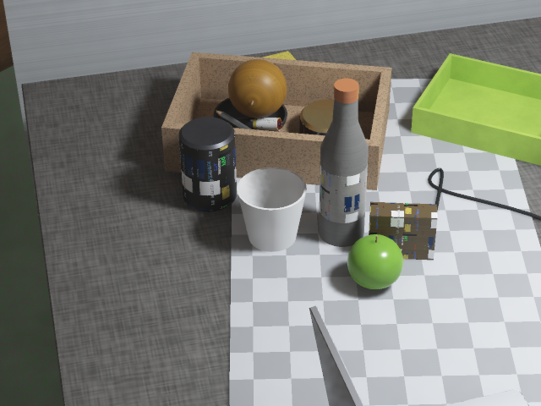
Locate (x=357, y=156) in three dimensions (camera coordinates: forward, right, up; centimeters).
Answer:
(152.3, 10.7, 5.7)

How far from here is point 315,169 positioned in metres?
1.695

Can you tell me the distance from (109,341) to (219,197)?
0.902ft

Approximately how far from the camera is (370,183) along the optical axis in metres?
1.695

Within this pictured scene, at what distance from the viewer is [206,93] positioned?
1.872 meters

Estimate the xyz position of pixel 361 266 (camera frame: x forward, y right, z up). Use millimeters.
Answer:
(1505, 111, -77)

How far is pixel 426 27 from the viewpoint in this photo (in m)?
2.242

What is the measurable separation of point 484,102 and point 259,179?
1.440 ft

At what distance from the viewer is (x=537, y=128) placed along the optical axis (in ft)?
5.927

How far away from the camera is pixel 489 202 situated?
1.669 m

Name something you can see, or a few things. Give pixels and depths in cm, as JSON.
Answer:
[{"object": "can", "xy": [208, 163], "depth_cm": 161.2}]

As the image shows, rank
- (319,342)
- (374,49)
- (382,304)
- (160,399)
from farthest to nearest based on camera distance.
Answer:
1. (374,49)
2. (382,304)
3. (160,399)
4. (319,342)

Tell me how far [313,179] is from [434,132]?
0.210 meters

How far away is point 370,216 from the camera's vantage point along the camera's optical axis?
154.6cm

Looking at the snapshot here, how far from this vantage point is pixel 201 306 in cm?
152.3

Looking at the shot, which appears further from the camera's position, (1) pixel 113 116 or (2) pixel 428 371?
(1) pixel 113 116

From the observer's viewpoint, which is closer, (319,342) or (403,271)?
(319,342)

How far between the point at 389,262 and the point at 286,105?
0.439m
